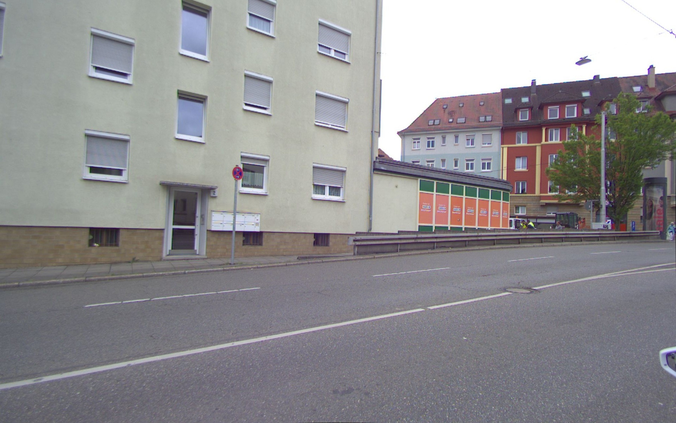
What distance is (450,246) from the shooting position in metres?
15.3

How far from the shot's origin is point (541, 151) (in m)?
45.9

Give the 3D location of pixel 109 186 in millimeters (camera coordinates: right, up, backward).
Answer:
(-6921, 794, -10367)

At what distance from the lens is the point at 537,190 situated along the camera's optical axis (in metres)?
46.5

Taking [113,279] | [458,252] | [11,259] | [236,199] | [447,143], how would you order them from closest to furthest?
[113,279], [11,259], [236,199], [458,252], [447,143]

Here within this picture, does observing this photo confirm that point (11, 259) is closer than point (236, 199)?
Yes

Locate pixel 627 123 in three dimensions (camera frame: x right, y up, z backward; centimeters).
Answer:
(1943, 589, -2349)

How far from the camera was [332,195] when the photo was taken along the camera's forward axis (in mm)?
14828

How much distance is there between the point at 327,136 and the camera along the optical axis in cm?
1450

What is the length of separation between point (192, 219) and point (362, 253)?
6.05 metres

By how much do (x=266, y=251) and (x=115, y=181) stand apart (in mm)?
5319

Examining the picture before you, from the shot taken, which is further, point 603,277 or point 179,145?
point 179,145

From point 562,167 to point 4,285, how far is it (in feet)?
102

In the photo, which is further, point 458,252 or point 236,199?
point 458,252

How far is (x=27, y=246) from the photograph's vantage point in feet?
30.8

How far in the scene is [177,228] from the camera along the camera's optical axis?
13504 mm

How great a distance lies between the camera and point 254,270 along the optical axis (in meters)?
9.59

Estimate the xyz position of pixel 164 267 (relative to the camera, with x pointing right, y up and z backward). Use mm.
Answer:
(-4837, -1395, -9531)

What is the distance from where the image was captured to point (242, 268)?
9860 mm

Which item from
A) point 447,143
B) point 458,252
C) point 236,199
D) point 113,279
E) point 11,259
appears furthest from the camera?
point 447,143

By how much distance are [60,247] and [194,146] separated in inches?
185

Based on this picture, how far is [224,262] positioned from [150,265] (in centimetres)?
198

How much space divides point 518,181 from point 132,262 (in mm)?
48755
